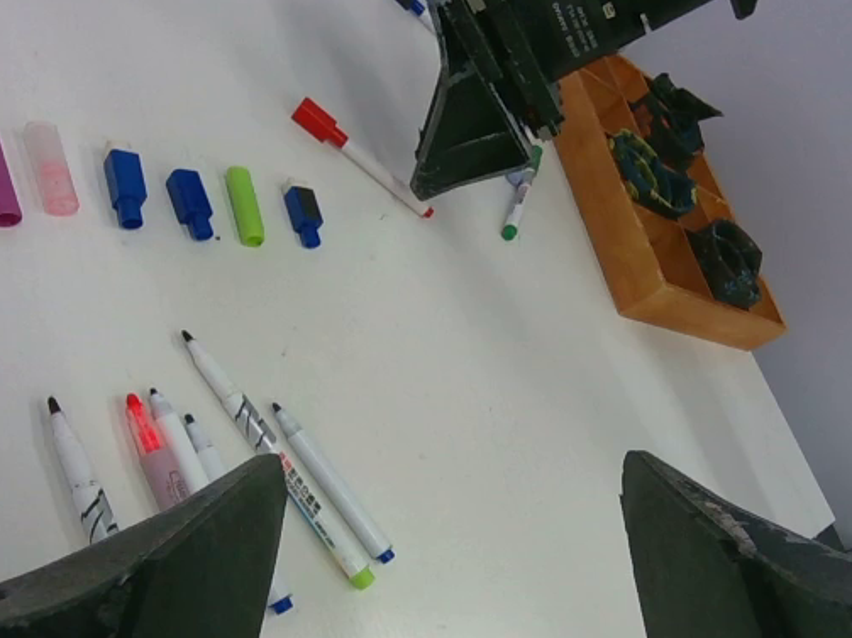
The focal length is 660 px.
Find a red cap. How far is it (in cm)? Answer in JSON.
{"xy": [309, 112], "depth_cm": 39.1}
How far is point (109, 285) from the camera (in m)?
0.27
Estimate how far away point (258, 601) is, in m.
0.13
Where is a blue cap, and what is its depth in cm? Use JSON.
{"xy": [188, 197], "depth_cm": 30.5}
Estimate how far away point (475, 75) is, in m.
0.34
